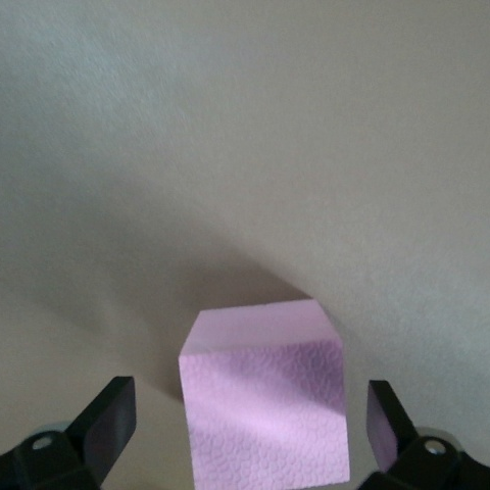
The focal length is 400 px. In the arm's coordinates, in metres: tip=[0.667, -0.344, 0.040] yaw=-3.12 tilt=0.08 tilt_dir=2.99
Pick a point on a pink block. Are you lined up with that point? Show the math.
Pink block: pixel (263, 366)
Spot straight below the gripper: (251, 398)
Offset right in the picture ≈ 0.004 m
Offset up in the picture ≈ 0.021 m
Picture right, in the arm's axes = (cos(yaw), sin(yaw)) = (cos(-3.12), sin(-3.12)) = (-1.000, -0.022)
Picture up, in the arm's axes = (-sin(yaw), cos(yaw)) = (0.022, -1.000)
Move = offset right · picture right + offset up · picture up = 0.004 · (-1.000, -0.022) + 0.021 · (0.022, -1.000) = (-0.004, -0.021) m
Target = tip + move = (0.667, -0.344) + (-0.004, -0.021) = (0.663, -0.365) m
Length of the move = √((-0.004)² + (-0.021)²) = 0.021 m
Lined up (within 0.02 m)? 0.021 ≥ 0.02, so no
